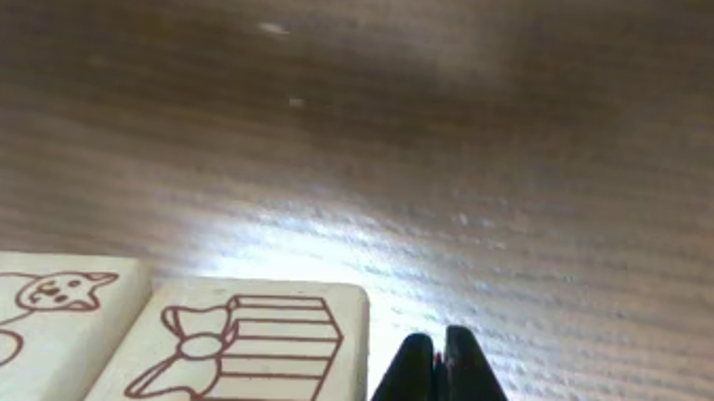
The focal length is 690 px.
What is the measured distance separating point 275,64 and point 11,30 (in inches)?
2.64

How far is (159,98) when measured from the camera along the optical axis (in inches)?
6.55

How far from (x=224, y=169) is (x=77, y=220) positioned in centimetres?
3.9

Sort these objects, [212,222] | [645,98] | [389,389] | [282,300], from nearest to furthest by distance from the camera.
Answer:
[389,389], [282,300], [645,98], [212,222]

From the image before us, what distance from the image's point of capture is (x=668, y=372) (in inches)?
5.94

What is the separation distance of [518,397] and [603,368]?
2.0cm

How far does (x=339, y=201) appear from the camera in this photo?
161 mm

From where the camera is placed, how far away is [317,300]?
104 mm

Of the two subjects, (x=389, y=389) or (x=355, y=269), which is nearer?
(x=389, y=389)

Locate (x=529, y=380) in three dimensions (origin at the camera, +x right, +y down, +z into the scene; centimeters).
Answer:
(3.9, 4.1, 15.7)

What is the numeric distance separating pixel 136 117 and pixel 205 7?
31mm

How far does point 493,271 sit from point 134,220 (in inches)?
3.40

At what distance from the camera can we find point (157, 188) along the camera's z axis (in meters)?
0.17

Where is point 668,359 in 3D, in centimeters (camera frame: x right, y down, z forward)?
(7.0, 3.6, 15.1)

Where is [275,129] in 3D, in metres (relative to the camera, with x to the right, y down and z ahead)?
(-0.019, -0.017, 0.162)

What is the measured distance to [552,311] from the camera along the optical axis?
0.15 meters

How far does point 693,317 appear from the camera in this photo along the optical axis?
14.9 centimetres

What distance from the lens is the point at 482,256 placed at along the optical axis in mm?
156

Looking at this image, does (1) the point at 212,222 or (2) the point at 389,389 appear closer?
(2) the point at 389,389

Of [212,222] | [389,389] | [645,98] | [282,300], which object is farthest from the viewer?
[212,222]

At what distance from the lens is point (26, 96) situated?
0.17 metres

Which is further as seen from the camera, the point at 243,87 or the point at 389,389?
the point at 243,87

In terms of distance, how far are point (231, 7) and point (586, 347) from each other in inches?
4.45
